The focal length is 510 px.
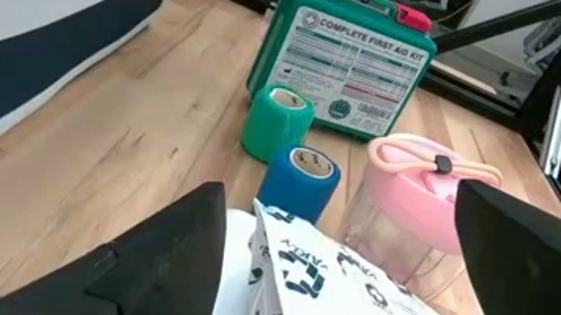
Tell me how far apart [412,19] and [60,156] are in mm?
321

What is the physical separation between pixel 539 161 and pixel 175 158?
56.7 cm

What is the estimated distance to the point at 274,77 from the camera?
464 millimetres

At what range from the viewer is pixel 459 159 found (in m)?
0.35

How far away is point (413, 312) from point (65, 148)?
0.24 metres

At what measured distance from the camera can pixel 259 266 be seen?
21.8cm

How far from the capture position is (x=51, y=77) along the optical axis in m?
0.34

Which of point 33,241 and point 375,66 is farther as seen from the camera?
point 375,66

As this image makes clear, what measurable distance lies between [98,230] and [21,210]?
4.2cm

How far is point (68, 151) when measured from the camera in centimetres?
34.1

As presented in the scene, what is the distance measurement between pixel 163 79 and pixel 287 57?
0.387 feet

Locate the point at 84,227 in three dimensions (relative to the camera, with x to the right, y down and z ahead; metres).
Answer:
(-0.111, 0.039, 0.298)

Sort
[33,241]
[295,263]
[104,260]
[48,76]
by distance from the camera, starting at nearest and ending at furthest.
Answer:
[104,260] → [295,263] → [33,241] → [48,76]

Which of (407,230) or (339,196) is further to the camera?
(339,196)

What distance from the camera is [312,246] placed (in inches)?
8.98

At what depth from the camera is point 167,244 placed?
0.08 m

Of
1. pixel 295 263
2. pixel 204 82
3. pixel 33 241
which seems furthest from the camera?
pixel 204 82

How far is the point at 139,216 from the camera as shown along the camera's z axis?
32.2 cm

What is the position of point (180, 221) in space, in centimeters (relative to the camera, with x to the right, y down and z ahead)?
(-1.6, 1.0, 8.6)

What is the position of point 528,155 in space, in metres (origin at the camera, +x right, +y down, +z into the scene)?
(0.363, -0.004, 0.733)

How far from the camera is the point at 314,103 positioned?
1.593ft

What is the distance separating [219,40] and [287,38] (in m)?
0.19
